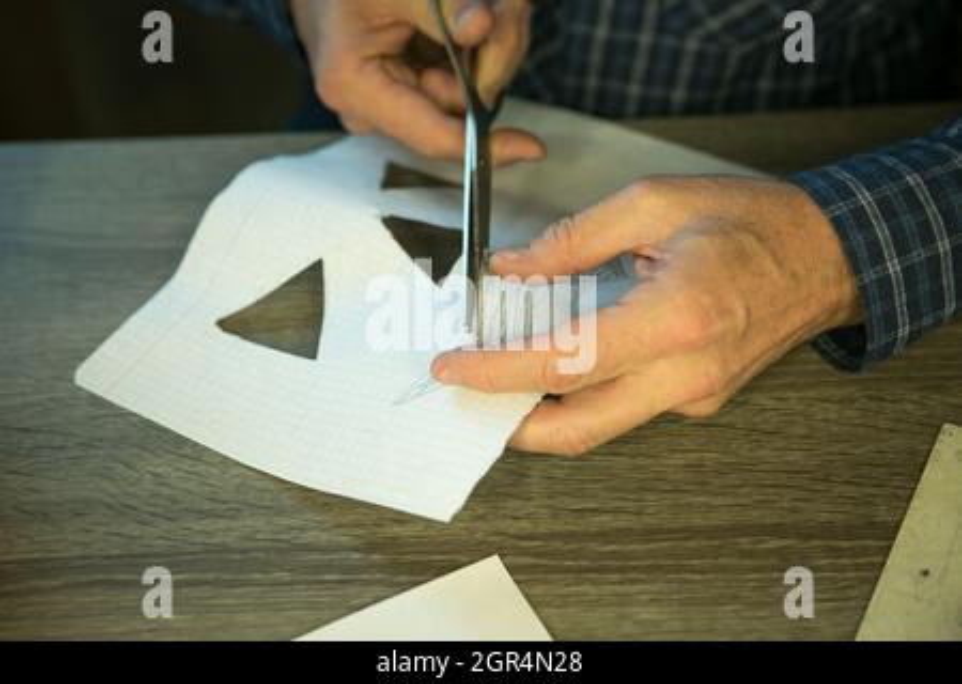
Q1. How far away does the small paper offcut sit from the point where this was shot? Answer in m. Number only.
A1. 0.587

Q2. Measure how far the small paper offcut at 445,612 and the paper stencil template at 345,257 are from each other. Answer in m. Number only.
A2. 0.187

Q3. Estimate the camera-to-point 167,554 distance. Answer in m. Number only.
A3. 0.599

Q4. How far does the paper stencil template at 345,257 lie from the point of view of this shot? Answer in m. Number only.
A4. 0.696

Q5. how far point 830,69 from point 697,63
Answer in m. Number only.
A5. 0.079

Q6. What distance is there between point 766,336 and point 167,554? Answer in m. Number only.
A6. 0.265

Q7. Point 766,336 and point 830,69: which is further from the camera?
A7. point 830,69

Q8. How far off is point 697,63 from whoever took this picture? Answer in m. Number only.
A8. 0.832

